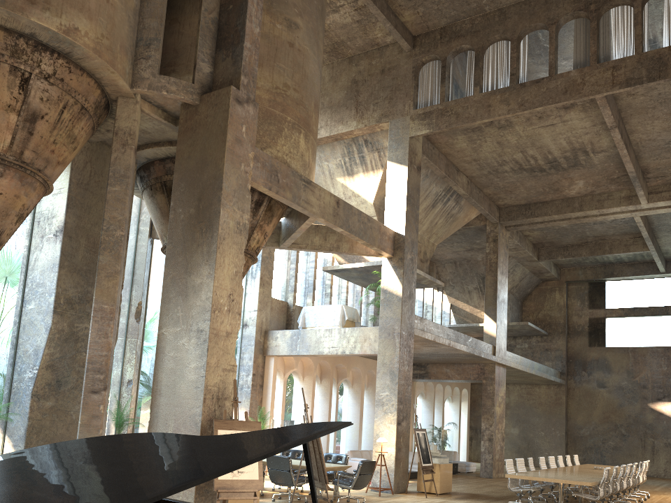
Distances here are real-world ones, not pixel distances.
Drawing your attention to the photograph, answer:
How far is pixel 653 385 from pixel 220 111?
23957 mm

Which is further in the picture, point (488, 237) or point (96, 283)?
point (488, 237)

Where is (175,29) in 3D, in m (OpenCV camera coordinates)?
(-2.99, -4.10, 12.15)

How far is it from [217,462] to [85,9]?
8.44m

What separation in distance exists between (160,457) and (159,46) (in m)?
8.95

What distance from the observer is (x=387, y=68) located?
667 inches

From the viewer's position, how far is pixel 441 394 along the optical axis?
26.6 metres

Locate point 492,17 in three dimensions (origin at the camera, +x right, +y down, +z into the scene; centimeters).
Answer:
(376, -555, 1556)

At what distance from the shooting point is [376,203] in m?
18.1

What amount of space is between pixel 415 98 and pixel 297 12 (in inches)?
176

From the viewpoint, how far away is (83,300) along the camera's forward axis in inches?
431

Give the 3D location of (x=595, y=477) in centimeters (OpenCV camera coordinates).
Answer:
(536, 464, 1216)

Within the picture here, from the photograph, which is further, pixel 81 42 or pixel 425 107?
pixel 425 107

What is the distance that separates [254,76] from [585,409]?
77.2 ft

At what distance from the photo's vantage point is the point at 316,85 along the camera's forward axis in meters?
13.5

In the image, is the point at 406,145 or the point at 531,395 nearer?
the point at 406,145

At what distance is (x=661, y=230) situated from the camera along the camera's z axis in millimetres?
23216

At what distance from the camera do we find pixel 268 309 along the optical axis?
17.7m

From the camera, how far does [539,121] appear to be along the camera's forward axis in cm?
1599

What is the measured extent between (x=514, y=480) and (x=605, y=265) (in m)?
18.6

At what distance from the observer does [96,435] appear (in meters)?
8.50

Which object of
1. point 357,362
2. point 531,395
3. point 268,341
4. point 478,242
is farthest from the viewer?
point 531,395

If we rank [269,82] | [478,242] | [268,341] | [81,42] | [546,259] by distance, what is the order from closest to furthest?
[81,42] → [269,82] → [268,341] → [478,242] → [546,259]
